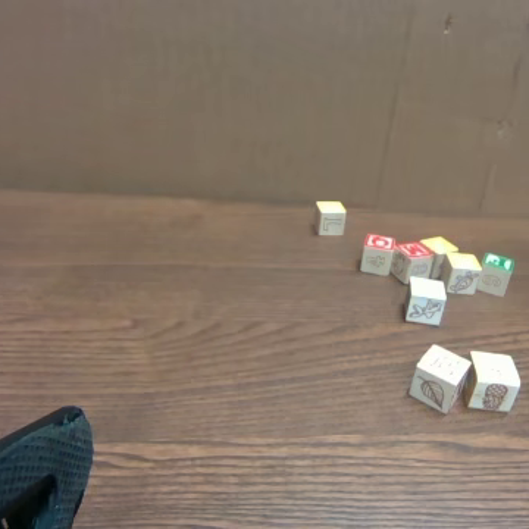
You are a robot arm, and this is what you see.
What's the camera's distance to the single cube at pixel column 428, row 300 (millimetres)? Estimated at 410mm.
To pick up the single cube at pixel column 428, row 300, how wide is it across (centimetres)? Best guess: 3.2cm.
